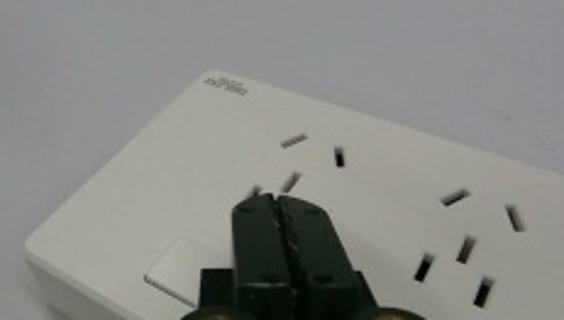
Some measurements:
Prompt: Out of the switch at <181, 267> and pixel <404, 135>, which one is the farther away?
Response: pixel <404, 135>

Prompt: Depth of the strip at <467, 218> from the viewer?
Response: 5.0 in

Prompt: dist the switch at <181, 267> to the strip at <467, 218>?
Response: 2.6 in

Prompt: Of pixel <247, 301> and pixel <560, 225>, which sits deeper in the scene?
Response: pixel <560, 225>

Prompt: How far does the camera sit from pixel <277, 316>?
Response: 2.9 in

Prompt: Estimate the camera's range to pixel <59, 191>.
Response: 6.6 in

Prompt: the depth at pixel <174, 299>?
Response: 4.4 in

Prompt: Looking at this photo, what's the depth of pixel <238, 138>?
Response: 5.9 in

